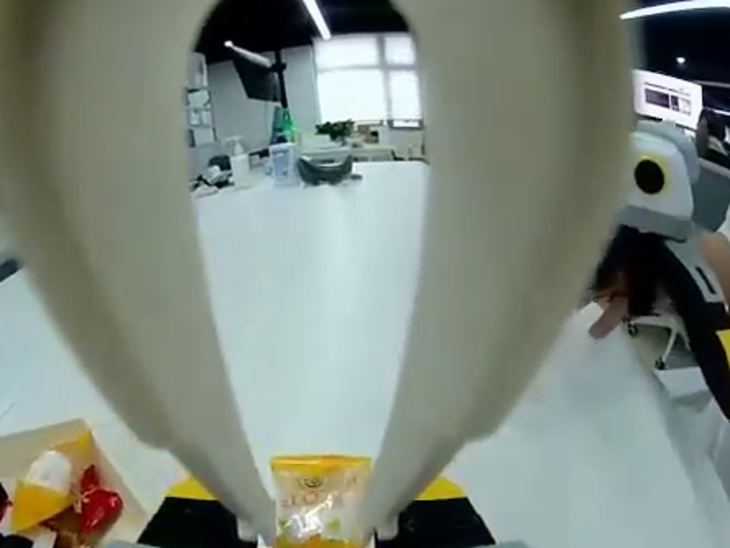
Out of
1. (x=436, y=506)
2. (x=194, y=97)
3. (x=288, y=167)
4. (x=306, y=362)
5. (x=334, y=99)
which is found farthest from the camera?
(x=334, y=99)

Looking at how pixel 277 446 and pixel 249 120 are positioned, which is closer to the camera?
pixel 277 446

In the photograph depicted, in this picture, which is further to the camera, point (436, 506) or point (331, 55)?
point (331, 55)

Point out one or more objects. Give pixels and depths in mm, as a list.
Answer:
- packet [316, 517]: 115 mm

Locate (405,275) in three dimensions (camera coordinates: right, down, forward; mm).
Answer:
(45, 1, 383)

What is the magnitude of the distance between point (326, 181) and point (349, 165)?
8.6cm

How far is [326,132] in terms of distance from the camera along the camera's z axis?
3.46 metres

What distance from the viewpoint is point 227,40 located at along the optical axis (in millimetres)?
3695

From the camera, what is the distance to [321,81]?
4232 mm

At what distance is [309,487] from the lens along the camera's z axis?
0.426 ft

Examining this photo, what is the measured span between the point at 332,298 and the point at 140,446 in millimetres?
221

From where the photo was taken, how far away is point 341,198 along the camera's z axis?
805 mm

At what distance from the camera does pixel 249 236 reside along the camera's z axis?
21.78 inches

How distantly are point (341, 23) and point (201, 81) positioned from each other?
2053 mm

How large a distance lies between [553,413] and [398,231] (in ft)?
1.28

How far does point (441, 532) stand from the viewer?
0.06 metres

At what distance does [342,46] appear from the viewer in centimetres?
413.6

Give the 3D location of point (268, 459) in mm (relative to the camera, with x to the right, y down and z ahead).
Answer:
(-50, 100, 163)
